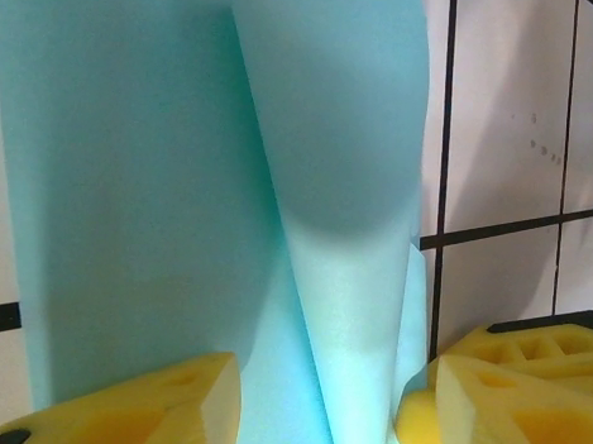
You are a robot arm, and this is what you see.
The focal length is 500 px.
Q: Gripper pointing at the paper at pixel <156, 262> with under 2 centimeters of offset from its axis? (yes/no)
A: No
